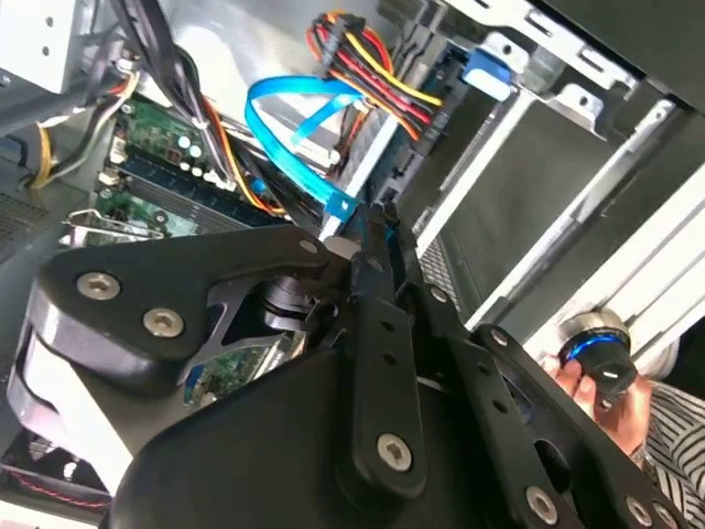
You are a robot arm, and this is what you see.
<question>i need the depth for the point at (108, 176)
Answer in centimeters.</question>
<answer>30.8</answer>
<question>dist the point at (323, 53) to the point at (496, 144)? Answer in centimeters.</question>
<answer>7.6</answer>
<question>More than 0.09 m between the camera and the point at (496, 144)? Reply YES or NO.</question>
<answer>YES</answer>
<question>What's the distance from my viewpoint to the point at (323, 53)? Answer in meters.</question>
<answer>0.165</answer>
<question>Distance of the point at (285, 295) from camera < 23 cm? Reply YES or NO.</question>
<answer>YES</answer>
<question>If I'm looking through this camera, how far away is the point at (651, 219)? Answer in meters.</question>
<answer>0.168</answer>
